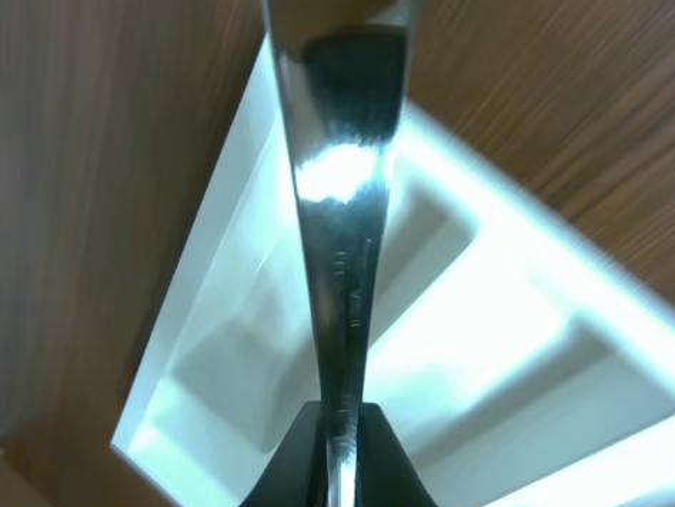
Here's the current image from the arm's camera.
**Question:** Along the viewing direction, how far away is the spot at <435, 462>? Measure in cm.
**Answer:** 31.5

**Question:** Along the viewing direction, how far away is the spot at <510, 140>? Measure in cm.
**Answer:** 20.7

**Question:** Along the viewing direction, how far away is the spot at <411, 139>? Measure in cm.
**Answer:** 17.5

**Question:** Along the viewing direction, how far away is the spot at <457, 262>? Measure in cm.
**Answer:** 24.4

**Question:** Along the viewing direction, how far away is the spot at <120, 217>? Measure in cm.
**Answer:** 36.6

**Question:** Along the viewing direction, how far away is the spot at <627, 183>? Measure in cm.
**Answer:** 19.3

